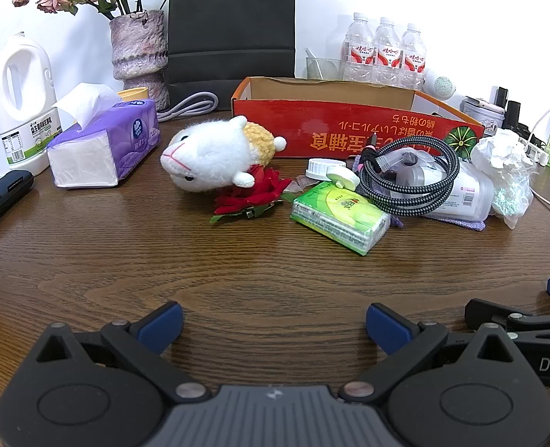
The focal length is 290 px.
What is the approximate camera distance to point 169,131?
1.413 ft

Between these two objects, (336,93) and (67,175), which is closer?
(67,175)

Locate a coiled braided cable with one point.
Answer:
[408, 178]

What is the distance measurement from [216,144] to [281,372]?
0.496 ft

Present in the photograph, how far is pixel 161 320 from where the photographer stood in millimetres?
113

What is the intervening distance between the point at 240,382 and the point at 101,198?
24.0 centimetres

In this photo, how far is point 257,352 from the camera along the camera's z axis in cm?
13.6

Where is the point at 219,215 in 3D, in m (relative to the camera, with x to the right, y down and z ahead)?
(-0.043, -0.006, 0.223)

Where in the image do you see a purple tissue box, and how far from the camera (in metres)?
(104,143), 0.247 metres

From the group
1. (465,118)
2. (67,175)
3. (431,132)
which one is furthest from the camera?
(465,118)

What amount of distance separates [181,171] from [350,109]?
19.6 cm

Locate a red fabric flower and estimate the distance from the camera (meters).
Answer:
(256,194), 0.216 meters

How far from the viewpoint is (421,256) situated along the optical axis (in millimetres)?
193

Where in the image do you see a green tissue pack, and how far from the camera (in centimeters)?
(341, 215), 19.8 centimeters

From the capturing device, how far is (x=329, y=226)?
20.0 cm

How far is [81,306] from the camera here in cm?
15.1

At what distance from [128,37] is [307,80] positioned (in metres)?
0.375

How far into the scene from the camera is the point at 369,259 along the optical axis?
0.192 metres

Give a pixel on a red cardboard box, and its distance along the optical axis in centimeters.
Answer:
(354, 130), 30.5 centimeters

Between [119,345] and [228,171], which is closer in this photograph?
[119,345]

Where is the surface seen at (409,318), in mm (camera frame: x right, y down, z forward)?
(79, 55, 150)

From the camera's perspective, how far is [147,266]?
18.4cm
